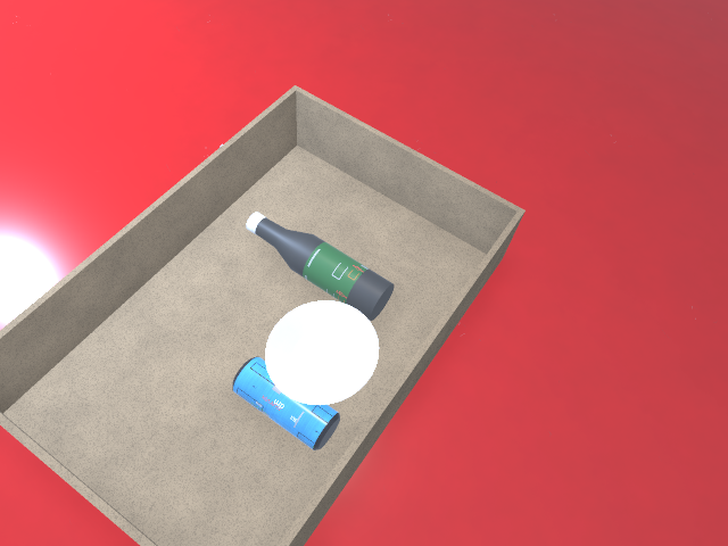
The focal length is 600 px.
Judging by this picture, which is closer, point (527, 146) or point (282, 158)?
point (282, 158)

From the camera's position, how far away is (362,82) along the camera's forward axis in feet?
3.70

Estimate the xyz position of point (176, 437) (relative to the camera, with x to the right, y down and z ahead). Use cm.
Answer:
(-23.0, 20.2, 74.3)

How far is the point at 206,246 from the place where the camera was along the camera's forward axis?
89.9 centimetres

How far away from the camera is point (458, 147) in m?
1.06

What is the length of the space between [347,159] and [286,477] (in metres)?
0.50

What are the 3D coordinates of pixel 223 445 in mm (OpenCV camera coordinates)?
(-172, 211, 742)

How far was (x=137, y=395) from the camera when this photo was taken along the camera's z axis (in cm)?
76.8

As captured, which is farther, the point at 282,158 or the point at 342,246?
the point at 282,158

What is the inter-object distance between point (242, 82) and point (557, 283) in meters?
0.66

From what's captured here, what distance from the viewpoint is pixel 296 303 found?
33.80 inches

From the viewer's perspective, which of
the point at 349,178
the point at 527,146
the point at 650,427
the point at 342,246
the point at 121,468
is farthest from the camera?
the point at 527,146

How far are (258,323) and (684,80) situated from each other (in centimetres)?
97.9

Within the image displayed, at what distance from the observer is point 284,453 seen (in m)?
0.74

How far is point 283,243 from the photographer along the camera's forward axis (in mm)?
855

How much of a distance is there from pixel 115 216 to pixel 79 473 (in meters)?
0.39

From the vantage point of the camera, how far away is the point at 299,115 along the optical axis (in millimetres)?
965

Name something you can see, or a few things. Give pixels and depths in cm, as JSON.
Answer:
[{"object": "plate", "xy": [322, 353], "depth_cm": 76.9}, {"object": "can", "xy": [283, 407], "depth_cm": 72.2}, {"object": "bottle", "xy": [325, 266], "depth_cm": 82.8}]
